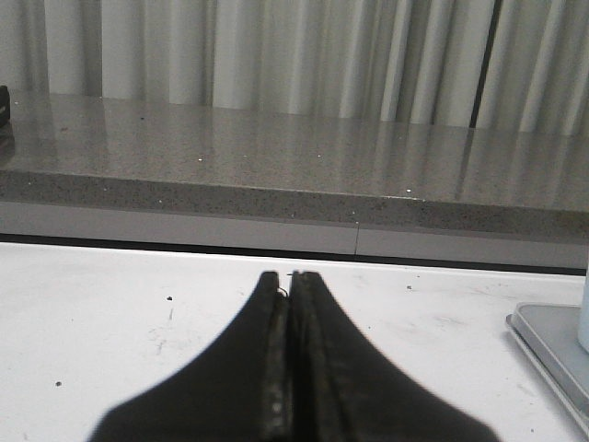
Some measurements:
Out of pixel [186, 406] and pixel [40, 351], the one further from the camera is pixel [40, 351].
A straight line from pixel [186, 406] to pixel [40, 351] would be 40.4 centimeters long.
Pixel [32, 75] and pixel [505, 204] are 111.3 centimeters apart.
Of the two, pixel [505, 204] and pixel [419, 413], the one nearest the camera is pixel [419, 413].
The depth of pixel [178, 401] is 6.1 centimeters.
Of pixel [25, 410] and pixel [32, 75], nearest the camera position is pixel [25, 410].
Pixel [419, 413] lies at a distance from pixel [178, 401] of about 3.2 centimeters.
